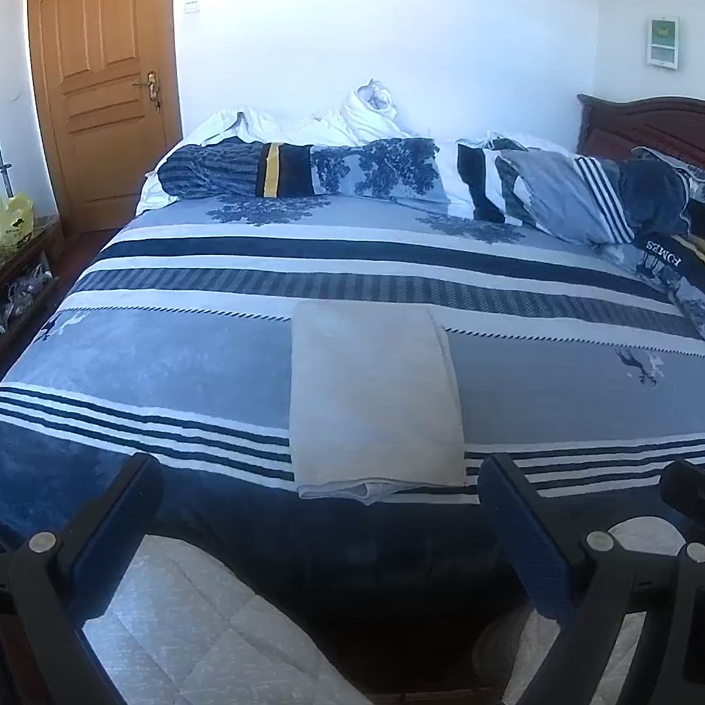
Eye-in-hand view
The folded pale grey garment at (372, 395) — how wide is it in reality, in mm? About 223 millimeters across.
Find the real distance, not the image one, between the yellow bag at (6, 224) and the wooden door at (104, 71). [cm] Around 117 centimeters, point to point.
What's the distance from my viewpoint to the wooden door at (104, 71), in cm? Close to 164 centimeters.
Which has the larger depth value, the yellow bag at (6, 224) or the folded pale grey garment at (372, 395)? The yellow bag lies farther out.
